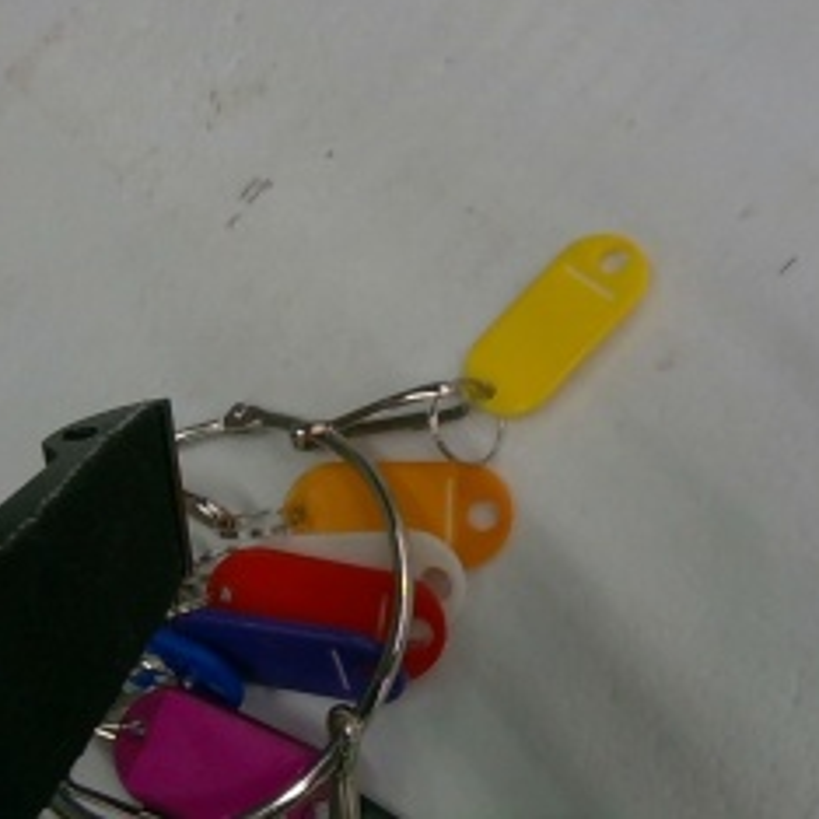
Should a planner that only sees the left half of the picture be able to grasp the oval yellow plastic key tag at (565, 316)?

no

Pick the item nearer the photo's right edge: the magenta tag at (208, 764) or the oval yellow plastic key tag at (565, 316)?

the oval yellow plastic key tag

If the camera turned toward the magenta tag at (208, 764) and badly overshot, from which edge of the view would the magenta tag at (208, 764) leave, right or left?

right

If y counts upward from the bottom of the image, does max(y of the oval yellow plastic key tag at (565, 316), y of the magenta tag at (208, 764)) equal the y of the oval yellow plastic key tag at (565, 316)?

yes

